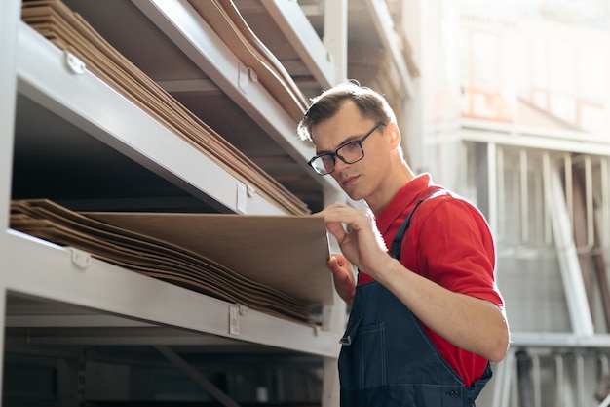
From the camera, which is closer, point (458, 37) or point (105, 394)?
point (105, 394)

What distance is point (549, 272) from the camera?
5441mm

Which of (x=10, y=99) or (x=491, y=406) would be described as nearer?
(x=10, y=99)

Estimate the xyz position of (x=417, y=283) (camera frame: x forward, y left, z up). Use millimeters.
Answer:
(1367, -185, -131)

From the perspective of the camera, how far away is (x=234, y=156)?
1.77 meters

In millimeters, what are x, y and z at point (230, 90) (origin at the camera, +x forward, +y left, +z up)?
(1681, 151, 229)

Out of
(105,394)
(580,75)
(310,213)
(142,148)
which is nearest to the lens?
(142,148)

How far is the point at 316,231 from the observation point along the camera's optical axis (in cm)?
145

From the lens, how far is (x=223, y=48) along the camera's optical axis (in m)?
1.60

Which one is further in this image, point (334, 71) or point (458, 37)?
point (458, 37)

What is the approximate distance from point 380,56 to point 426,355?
1921 mm

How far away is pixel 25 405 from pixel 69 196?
91 centimetres

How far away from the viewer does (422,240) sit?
1.51m

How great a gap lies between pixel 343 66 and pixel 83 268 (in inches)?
66.0

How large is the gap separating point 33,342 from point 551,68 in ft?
14.0

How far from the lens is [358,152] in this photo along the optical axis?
66.4 inches

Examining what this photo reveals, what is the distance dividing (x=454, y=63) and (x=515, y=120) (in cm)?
53

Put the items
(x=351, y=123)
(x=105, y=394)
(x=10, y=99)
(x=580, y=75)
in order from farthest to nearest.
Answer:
(x=580, y=75) → (x=105, y=394) → (x=351, y=123) → (x=10, y=99)

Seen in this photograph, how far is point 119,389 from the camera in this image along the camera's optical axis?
3.29 metres

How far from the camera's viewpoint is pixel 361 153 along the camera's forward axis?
1686mm

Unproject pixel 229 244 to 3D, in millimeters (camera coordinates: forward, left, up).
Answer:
(1497, 136, -74)

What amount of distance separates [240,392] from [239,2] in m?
2.61

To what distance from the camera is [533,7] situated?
5605mm
